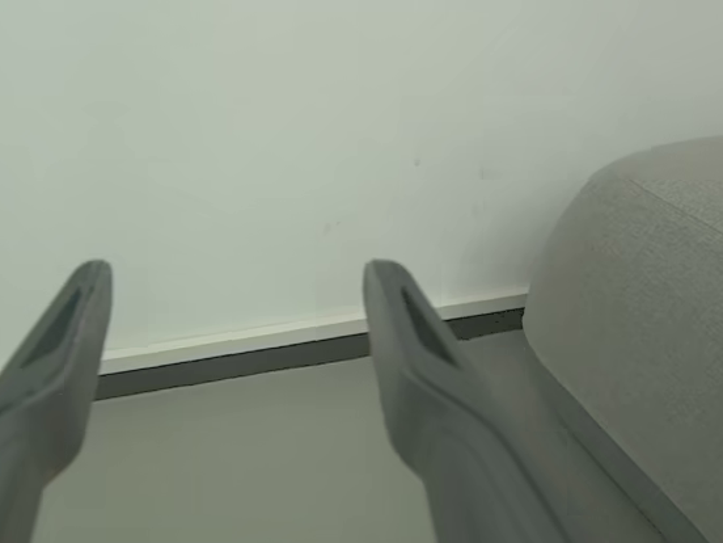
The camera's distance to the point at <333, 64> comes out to 25.0 in.
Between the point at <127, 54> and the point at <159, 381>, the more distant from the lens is the point at <159, 381>.
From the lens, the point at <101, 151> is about 22.8 in away.
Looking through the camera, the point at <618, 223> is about 24.6 in away.
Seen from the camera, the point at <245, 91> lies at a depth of 24.0 in.
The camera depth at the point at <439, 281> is 32.8 in.
